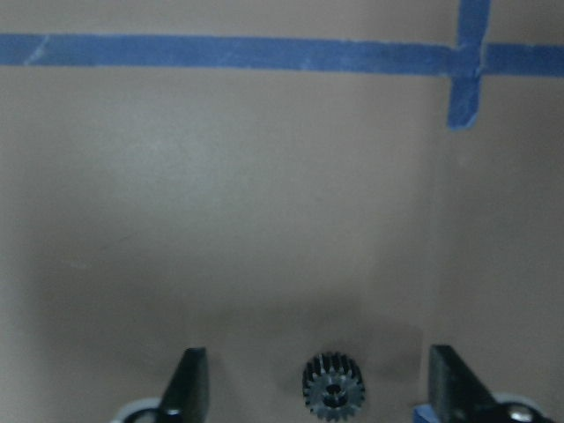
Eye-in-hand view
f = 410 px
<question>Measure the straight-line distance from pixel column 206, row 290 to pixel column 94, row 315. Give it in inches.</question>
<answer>1.7 in</answer>
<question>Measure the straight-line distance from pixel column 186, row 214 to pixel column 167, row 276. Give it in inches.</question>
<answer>0.9 in</answer>
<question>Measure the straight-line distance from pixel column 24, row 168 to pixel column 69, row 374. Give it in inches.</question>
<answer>3.1 in</answer>
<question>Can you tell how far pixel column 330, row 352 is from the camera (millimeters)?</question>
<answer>152 mm</answer>
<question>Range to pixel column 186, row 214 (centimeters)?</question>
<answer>14.3 cm</answer>
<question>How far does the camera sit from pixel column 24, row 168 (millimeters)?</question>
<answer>140 mm</answer>
